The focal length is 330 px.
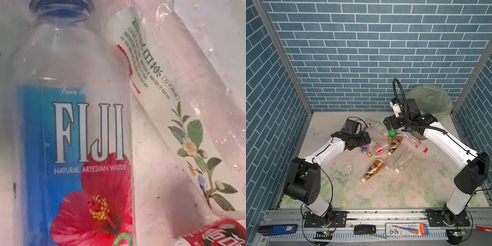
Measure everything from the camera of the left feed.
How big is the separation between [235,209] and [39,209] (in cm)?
10.5

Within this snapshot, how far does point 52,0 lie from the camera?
162 mm

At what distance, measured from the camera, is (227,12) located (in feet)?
0.557

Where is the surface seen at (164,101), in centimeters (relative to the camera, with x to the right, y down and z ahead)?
(2.3, -1.0, 18.3)

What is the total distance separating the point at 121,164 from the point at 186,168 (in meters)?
0.067

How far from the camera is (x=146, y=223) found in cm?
21.0

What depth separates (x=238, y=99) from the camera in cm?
16.3

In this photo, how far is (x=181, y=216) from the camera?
0.729 feet

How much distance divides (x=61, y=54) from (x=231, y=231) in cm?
12.6

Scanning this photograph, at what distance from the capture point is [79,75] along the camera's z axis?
0.477 ft

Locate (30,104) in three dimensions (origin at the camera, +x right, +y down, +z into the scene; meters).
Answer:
(-0.039, -0.006, 0.139)

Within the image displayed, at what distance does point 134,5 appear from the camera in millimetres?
167

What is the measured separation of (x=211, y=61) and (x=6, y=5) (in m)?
0.115

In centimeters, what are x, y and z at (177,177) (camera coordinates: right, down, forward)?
(3.8, 3.7, 22.4)

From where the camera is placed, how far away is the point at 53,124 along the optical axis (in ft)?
0.451

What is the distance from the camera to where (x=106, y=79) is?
5.97 inches

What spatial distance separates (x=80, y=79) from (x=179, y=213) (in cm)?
12.4

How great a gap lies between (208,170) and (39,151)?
0.092 metres
